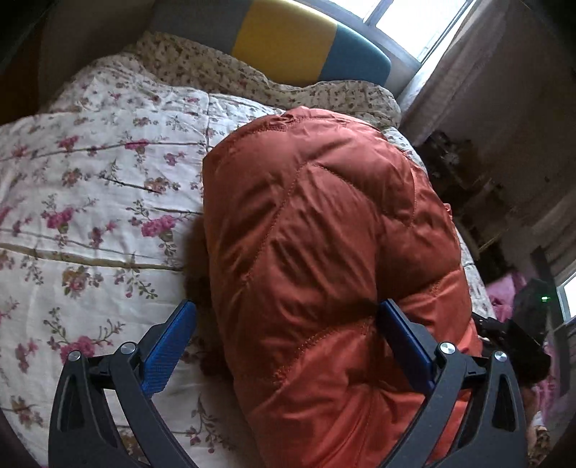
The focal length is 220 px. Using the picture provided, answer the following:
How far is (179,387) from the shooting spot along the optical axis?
0.104 m

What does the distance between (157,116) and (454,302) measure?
1.208 feet

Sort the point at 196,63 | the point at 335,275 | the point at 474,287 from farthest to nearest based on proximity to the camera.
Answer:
1. the point at 196,63
2. the point at 474,287
3. the point at 335,275

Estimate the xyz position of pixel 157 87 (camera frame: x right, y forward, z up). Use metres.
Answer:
(-0.330, 0.391, 0.389)

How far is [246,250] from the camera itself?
101 millimetres

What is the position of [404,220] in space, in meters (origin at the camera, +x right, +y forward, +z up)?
(0.066, 0.112, 0.011)

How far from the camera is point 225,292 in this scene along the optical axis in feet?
0.339

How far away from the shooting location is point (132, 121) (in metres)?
0.205

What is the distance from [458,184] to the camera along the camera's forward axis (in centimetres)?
122.6

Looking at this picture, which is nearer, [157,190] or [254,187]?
[254,187]

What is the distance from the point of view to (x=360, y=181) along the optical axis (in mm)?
111

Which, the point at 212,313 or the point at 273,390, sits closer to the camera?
the point at 273,390

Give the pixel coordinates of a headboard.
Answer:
(306, 39)

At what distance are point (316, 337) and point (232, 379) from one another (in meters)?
0.078

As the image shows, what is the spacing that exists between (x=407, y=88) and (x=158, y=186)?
1.516 metres

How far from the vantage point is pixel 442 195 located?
133.7 cm

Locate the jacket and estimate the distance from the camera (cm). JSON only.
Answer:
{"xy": [324, 234], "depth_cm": 9.8}

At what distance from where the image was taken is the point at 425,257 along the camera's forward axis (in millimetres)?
107

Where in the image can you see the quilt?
(90, 179)

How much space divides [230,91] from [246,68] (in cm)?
11.0
